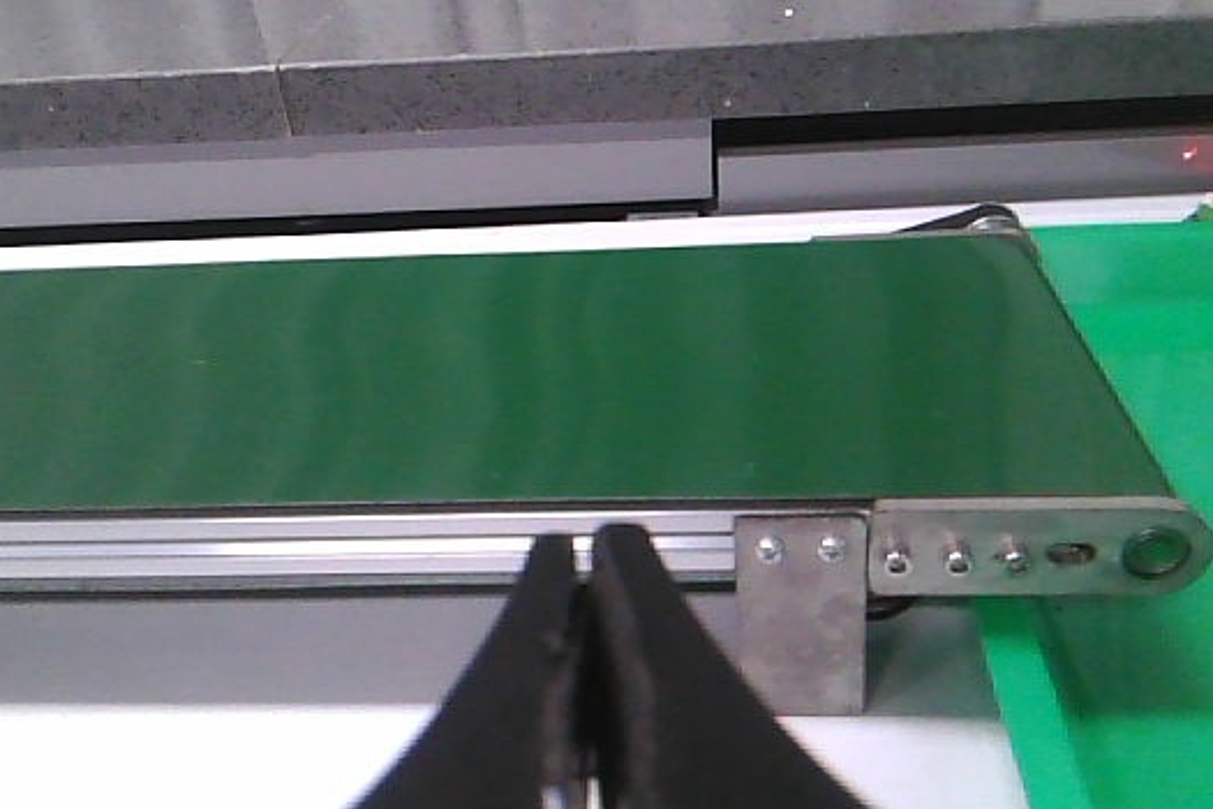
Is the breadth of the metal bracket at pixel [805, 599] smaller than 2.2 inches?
yes

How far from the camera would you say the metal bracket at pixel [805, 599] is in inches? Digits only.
11.7

